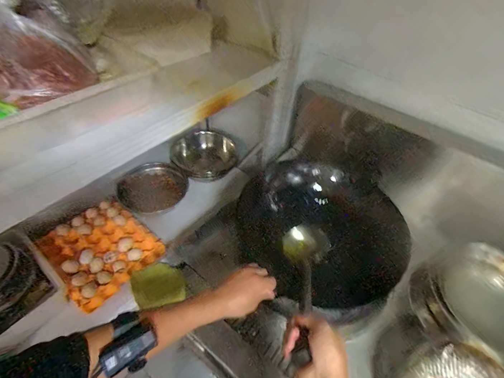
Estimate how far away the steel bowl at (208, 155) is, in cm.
107.7
